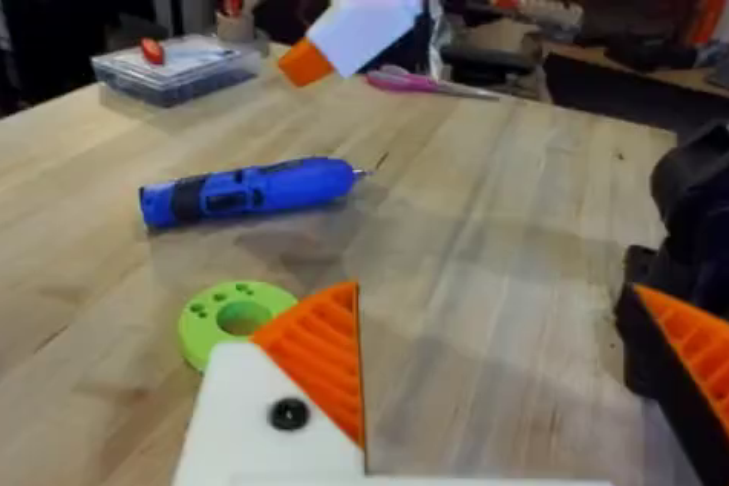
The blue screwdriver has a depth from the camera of 52.5 cm.
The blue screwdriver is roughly 4.3 cm across.
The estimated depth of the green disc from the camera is 40.6 cm.
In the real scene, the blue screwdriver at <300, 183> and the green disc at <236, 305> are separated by 16.6 cm, point to point.
